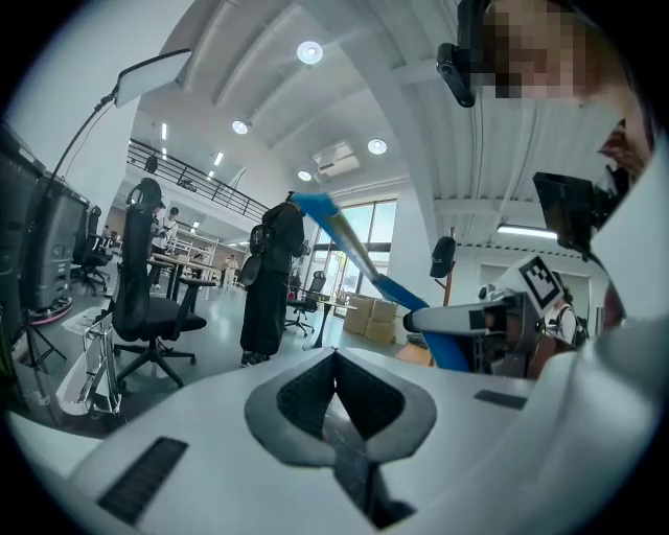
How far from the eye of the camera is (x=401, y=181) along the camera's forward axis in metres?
4.32

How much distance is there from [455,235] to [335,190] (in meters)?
4.30

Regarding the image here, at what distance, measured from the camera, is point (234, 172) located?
548.4 centimetres

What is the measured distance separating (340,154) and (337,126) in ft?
2.76

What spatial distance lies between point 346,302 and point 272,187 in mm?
5905

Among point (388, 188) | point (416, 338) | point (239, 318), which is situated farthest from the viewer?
point (388, 188)

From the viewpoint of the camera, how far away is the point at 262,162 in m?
5.30

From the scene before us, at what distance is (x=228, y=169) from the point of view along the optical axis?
5.30 metres

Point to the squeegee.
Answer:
(349, 242)

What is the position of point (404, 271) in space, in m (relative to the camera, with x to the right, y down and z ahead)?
(1.877, 0.065, 4.035)

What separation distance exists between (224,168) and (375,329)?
8.15 m

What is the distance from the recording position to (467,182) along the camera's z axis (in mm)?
1580

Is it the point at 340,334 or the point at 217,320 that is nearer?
the point at 217,320

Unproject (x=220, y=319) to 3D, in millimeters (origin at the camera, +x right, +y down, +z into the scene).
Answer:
(-1868, 830, 2204)

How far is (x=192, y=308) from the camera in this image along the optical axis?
1.87 meters

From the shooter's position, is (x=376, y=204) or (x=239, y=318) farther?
(x=376, y=204)

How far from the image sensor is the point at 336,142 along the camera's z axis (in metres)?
4.29

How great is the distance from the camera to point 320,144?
177.07 inches
